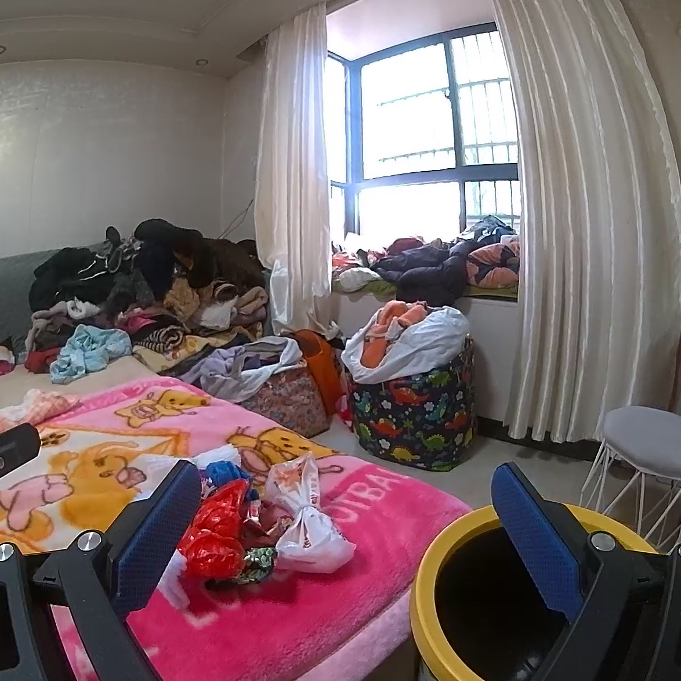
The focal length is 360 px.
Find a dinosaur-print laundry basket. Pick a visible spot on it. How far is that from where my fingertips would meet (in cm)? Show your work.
Where the fingertips would meet: at (350, 464), depth ≈ 12.9 cm
Dinosaur-print laundry basket: at (419, 421), depth ≈ 126.4 cm
Forward = object depth - fingertip depth = 126.4 - 12.9 = 113.5 cm
Right of the fingertips ≈ 25.8 cm
Down from the fingertips ≈ 16.4 cm
Total distance = √(forward² + right² + down²) = √(113.5² + 25.8² + 16.4²) = 117.5 cm
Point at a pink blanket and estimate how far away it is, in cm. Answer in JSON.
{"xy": [228, 652], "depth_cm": 20.1}
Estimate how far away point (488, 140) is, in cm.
183.9
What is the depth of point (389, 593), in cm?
28.6
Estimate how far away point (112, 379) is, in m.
1.020
